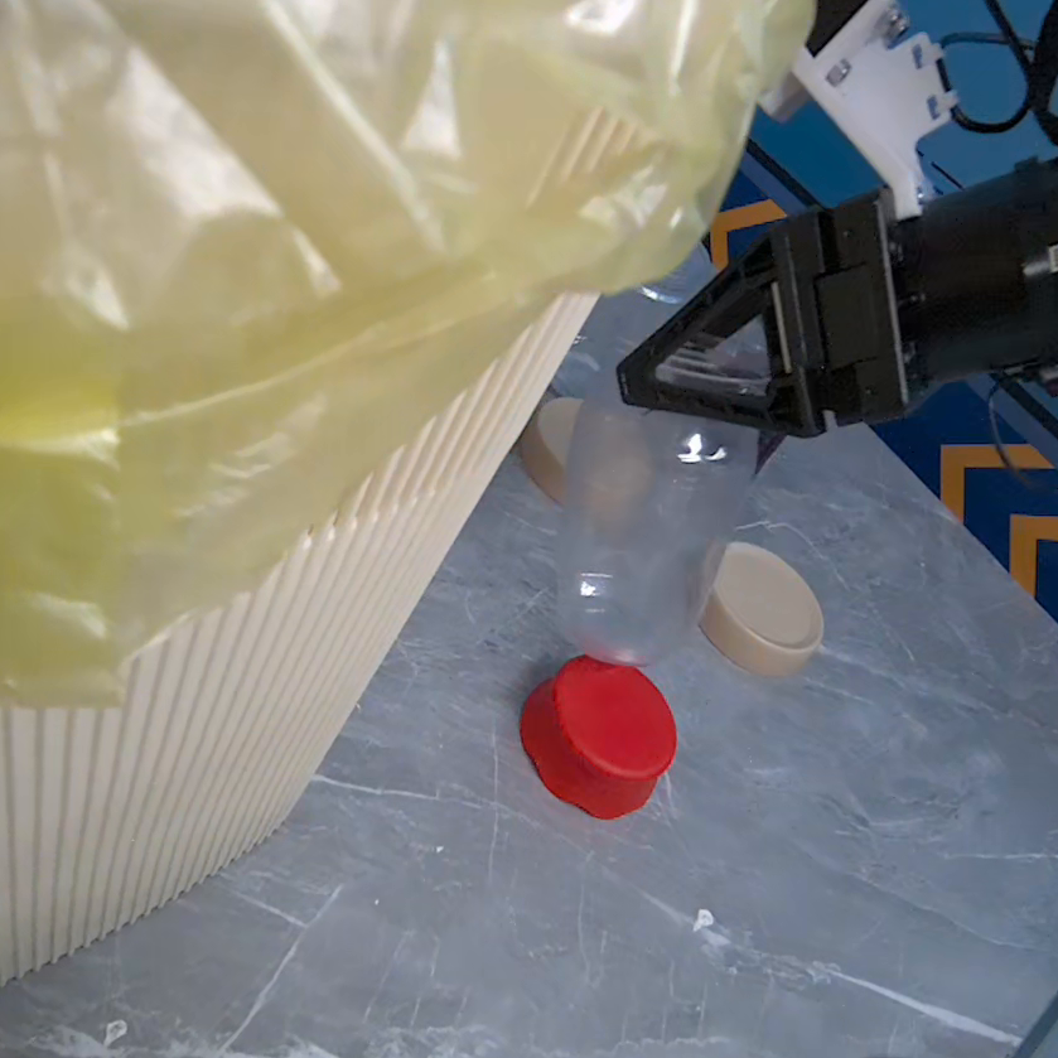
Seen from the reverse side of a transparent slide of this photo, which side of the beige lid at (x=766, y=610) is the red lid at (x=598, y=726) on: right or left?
right
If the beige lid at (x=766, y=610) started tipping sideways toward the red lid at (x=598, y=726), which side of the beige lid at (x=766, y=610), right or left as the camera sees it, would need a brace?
left
